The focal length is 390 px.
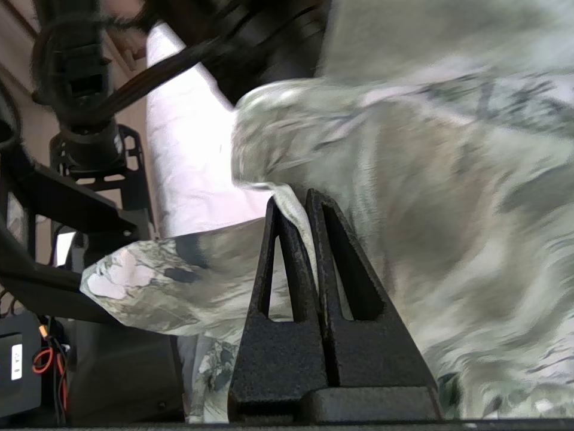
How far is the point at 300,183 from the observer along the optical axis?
0.447 ft

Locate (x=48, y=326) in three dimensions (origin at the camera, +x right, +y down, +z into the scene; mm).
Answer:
(-275, 128, 428)

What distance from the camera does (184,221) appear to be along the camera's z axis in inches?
22.37

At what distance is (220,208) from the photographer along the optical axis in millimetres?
575

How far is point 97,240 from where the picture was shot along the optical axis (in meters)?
0.344

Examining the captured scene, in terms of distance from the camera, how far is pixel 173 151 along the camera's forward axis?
2.099ft

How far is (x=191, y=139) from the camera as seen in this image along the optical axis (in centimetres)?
65.5

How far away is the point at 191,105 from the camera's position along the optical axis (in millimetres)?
711

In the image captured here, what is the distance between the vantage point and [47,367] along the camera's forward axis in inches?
16.19

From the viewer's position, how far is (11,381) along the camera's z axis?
0.401 metres
